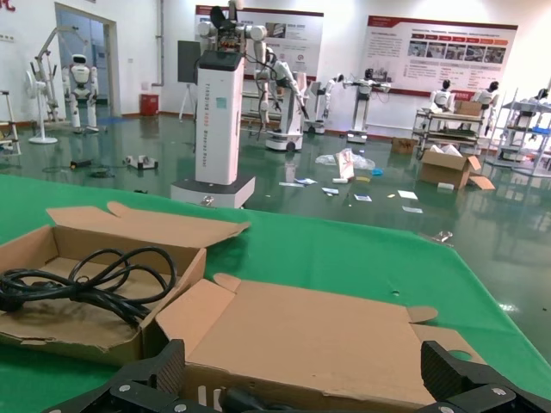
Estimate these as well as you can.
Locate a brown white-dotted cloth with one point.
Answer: Can't see any brown white-dotted cloth.
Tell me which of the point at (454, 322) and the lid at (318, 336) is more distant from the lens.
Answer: point at (454, 322)
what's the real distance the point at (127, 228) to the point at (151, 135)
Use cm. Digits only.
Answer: 562.1
